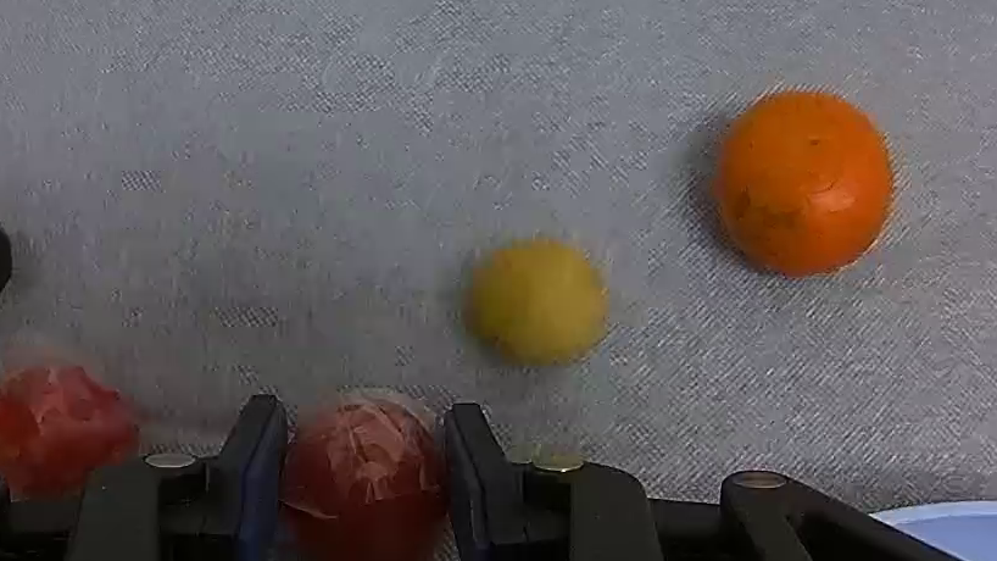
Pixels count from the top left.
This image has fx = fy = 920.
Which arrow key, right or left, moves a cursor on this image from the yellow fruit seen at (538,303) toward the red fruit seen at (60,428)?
left
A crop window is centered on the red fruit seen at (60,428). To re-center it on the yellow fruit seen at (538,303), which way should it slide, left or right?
right
